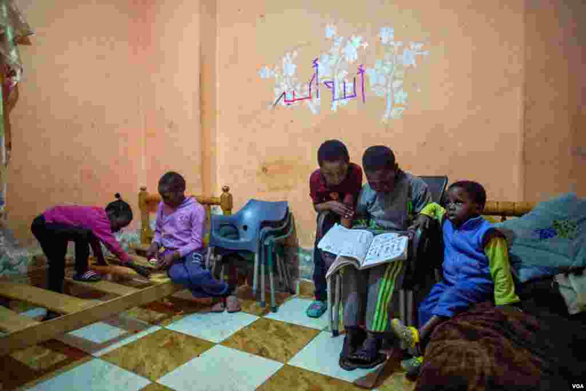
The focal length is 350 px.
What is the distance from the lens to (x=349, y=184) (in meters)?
2.09

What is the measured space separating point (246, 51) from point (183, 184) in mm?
1332

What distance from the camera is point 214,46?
3107 mm

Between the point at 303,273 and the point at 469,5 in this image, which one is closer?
the point at 469,5

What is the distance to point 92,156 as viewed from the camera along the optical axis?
2984 mm

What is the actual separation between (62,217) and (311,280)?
5.74 ft

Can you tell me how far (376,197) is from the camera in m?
1.87

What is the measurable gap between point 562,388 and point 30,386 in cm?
188

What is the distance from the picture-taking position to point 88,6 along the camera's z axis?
2.91 meters

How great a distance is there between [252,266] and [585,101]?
221cm

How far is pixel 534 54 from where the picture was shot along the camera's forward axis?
6.12ft

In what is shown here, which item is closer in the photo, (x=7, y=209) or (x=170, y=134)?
(x=7, y=209)

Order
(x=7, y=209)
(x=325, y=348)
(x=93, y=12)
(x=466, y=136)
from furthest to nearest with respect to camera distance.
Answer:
1. (x=93, y=12)
2. (x=7, y=209)
3. (x=466, y=136)
4. (x=325, y=348)

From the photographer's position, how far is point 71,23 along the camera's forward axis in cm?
280

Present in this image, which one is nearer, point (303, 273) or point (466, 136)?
point (466, 136)

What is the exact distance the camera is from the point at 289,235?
2441 millimetres

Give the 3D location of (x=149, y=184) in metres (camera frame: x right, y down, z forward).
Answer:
(-1.42, -0.11, 3.42)

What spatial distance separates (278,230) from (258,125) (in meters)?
0.98

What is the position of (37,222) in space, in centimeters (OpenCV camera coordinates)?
(-160, 17, 216)

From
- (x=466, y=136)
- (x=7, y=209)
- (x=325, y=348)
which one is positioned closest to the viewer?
(x=325, y=348)

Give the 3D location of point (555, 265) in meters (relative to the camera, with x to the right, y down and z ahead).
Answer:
(1.08, 0.29, 1.42)

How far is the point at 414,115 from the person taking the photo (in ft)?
7.37

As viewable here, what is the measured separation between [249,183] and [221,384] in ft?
5.85
